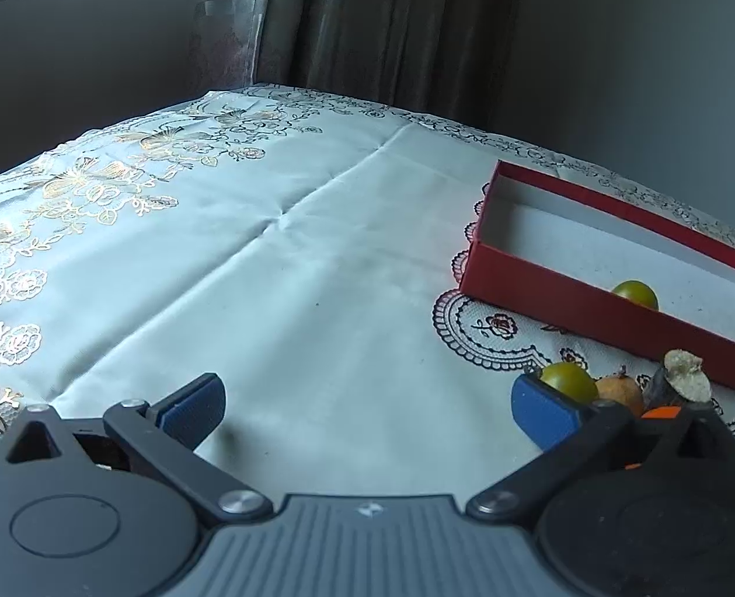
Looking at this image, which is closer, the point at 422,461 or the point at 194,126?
the point at 422,461

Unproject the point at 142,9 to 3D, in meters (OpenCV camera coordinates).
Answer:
(-0.419, -0.525, 0.592)

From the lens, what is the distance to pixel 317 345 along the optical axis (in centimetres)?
19.9

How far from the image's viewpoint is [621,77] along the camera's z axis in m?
0.940

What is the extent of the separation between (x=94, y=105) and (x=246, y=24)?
0.317m

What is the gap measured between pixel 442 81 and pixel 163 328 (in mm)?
1155

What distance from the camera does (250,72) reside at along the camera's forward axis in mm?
660

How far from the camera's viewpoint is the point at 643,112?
3.071 ft

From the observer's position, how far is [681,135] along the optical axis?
2.900 ft

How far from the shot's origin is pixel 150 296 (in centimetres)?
20.4

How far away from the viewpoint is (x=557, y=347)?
0.735 ft

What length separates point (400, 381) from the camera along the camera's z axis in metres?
0.190

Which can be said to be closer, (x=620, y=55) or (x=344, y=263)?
(x=344, y=263)

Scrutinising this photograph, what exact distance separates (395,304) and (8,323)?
20.7cm

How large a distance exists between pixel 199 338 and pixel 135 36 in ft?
2.437

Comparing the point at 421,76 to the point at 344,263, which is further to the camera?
the point at 421,76

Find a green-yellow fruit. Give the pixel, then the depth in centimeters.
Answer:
(568, 380), 16.2 centimeters

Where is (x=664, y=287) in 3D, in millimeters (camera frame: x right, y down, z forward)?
(244, -5, 299)
